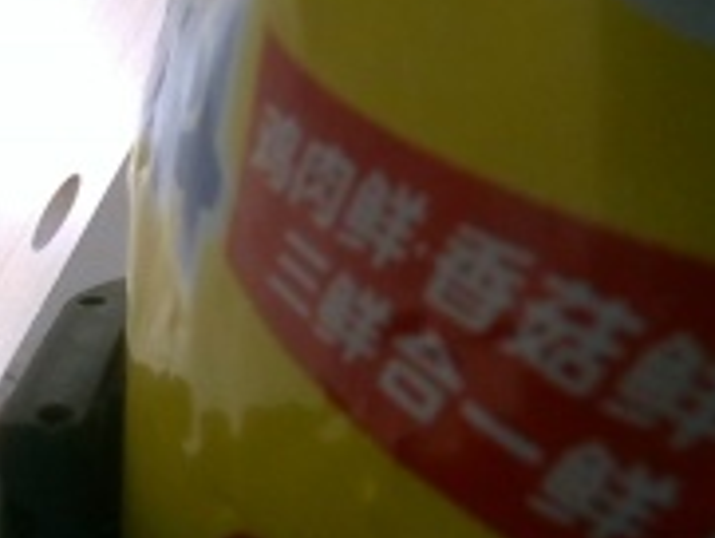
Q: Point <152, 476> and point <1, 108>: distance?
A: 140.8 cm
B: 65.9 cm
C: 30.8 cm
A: C
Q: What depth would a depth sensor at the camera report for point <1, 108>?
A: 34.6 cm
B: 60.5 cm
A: A
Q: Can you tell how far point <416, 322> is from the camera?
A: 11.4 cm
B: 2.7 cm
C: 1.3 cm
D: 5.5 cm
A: D
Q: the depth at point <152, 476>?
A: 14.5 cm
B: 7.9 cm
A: B
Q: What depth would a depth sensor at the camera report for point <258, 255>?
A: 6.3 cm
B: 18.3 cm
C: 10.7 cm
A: A
